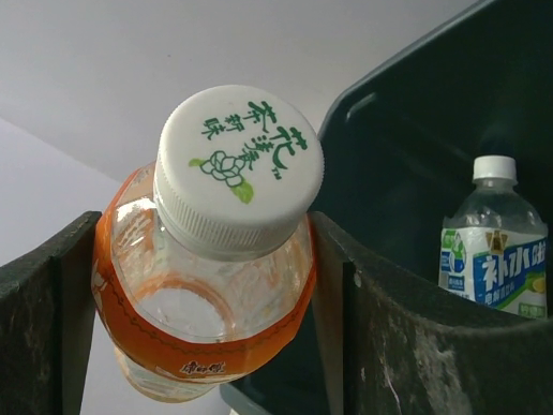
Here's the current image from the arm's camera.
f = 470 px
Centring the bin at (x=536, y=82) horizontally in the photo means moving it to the left.
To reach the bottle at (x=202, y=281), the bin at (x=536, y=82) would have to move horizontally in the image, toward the left.
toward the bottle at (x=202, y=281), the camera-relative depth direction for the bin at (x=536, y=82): closer
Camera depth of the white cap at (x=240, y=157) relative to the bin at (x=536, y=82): closer.
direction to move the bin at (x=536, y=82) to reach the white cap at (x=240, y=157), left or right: left
